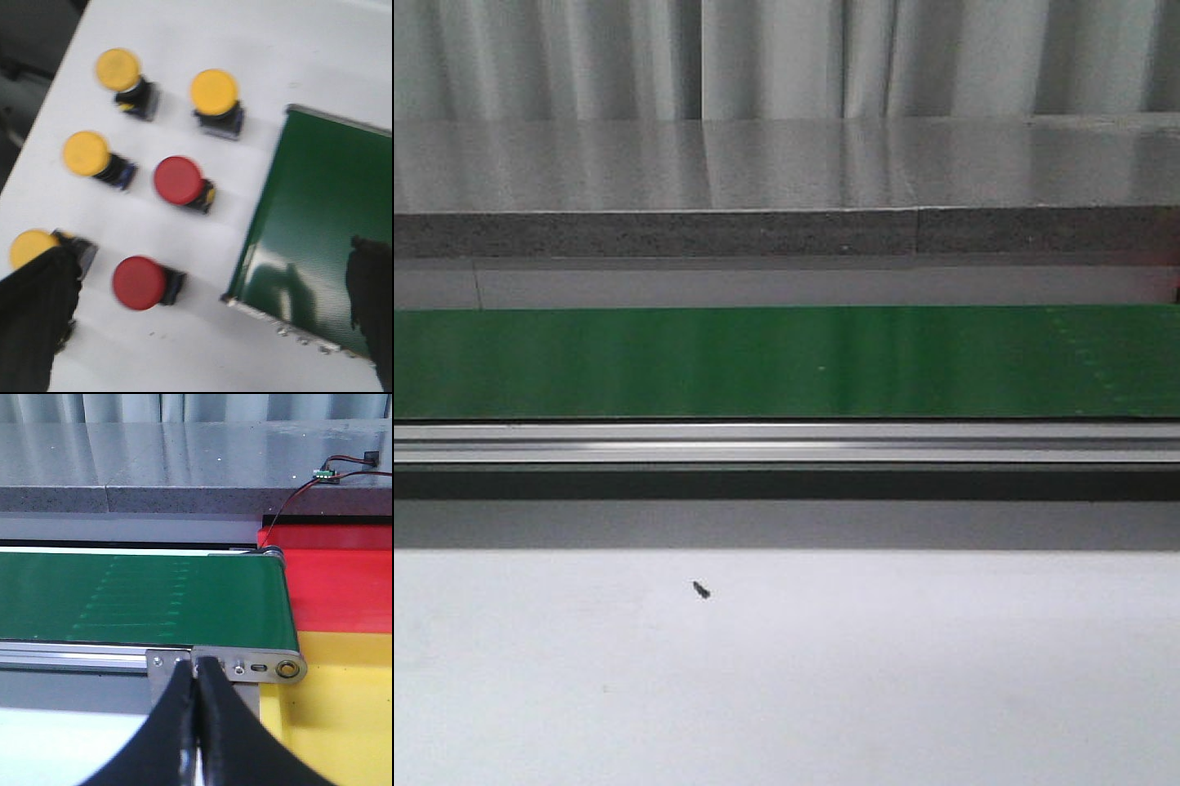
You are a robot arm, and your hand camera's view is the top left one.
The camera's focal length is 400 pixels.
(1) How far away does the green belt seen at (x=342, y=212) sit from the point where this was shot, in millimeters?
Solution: 275mm
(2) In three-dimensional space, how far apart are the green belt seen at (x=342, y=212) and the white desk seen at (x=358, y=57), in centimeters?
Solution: 17.4cm
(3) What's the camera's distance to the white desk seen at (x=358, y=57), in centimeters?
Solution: 36.4cm
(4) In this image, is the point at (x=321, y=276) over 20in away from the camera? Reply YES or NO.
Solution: NO
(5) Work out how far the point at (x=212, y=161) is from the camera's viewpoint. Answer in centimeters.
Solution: 36.9cm
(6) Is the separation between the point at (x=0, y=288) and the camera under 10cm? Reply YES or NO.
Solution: YES
